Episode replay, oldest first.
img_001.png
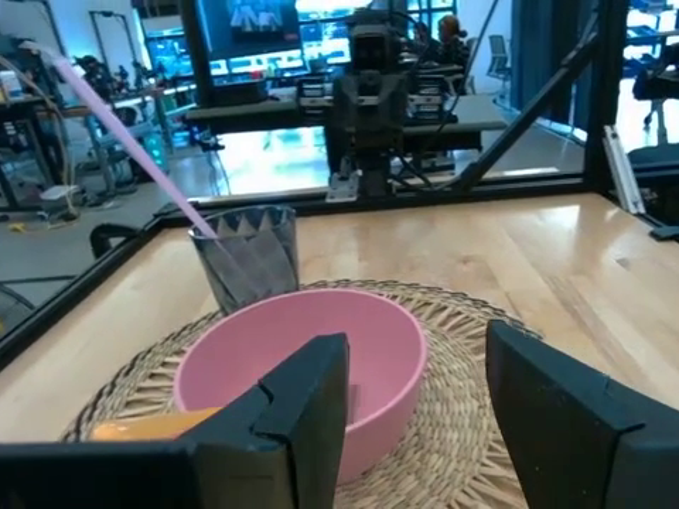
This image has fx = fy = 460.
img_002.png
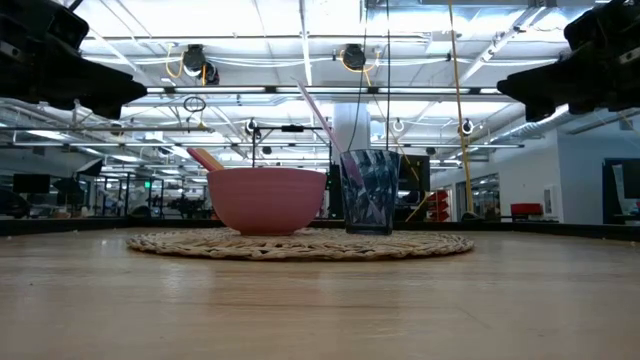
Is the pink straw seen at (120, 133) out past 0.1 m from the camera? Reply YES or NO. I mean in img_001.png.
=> YES
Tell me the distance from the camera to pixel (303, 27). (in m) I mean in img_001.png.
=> 1.468 m
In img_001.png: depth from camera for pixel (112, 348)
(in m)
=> 0.446 m
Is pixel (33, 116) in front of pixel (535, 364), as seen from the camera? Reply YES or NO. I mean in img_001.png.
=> NO
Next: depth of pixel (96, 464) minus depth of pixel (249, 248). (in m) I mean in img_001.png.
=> -0.326 m
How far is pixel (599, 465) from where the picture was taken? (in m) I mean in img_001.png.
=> 0.059 m
